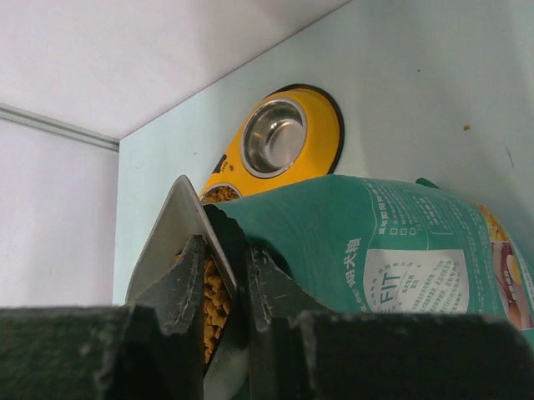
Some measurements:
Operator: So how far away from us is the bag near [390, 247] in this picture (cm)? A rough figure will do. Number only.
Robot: 19
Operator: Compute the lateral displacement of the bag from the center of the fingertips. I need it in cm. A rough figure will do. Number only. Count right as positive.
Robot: 9
